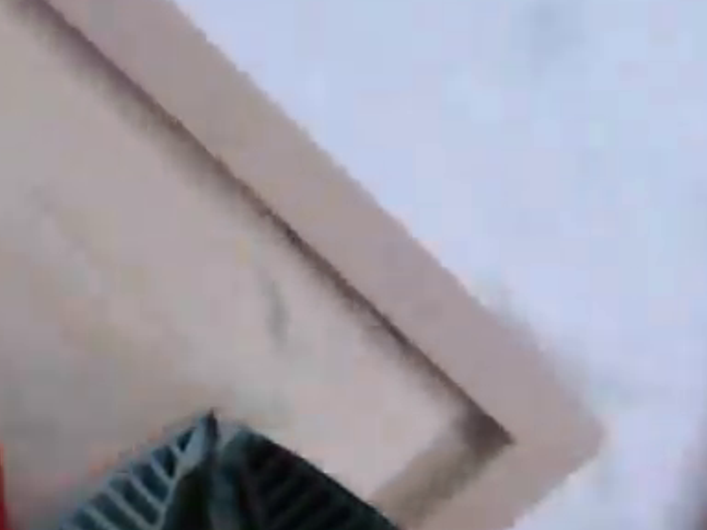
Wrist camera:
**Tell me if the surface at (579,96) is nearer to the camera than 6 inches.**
Yes.

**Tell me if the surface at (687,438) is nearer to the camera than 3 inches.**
No.

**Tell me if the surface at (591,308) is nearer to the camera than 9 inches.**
Yes.

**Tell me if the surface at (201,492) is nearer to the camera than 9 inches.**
Yes.

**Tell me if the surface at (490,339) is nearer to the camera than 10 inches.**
Yes.

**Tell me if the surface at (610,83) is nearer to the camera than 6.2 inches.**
Yes.

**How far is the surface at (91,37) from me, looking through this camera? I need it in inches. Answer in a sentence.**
The depth is 4.3 inches.

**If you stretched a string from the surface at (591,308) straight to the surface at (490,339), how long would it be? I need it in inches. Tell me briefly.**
Approximately 0.6 inches.

